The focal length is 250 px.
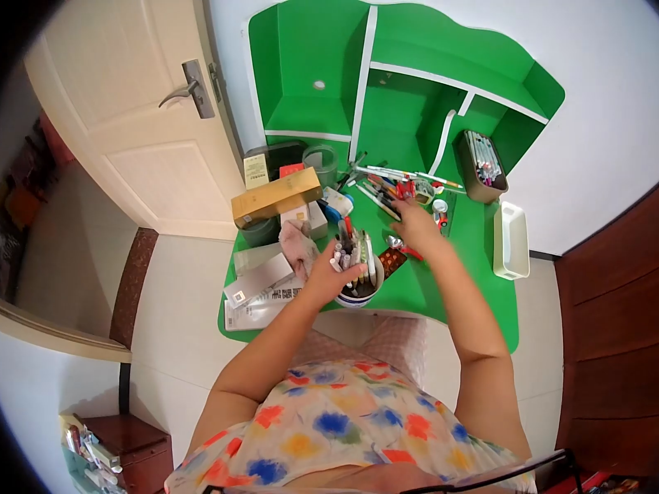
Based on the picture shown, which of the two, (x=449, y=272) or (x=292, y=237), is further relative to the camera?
(x=292, y=237)

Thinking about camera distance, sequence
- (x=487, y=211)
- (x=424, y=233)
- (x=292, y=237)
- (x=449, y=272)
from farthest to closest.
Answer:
(x=487, y=211) → (x=292, y=237) → (x=424, y=233) → (x=449, y=272)

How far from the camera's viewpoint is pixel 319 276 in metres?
0.419

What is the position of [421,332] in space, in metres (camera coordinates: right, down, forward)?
(0.258, 0.241, 0.651)

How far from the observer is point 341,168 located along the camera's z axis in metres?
0.668

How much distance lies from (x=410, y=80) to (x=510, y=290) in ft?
2.330

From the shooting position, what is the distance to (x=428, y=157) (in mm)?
651

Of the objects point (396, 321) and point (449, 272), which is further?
point (396, 321)

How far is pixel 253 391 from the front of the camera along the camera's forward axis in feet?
1.159

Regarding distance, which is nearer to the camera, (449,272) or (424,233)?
(449,272)

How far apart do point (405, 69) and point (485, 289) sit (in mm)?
514

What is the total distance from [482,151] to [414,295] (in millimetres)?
484

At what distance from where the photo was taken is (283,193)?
45.5 cm

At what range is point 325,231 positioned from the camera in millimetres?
546

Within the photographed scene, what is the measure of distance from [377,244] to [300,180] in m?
0.231

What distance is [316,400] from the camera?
0.303 m

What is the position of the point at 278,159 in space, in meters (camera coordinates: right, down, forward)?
(-0.197, -0.329, 0.905)

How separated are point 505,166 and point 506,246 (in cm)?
23.6

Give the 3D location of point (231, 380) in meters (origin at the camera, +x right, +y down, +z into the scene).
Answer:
(-0.172, 0.223, 0.362)

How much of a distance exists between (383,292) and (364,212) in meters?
0.200

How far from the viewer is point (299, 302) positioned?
1.345 feet

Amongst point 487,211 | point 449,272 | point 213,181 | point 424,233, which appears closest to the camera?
point 449,272

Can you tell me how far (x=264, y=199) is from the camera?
45.8cm
